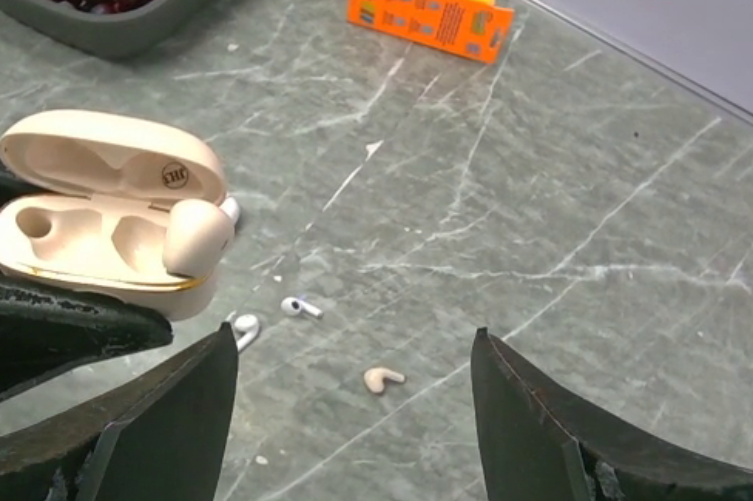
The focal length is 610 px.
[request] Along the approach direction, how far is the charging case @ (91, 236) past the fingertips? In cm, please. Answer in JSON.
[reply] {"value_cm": 2.1}
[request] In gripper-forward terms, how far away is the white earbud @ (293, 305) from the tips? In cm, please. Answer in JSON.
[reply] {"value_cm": 20.2}
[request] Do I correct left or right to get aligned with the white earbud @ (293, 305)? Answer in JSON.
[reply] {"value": "left"}
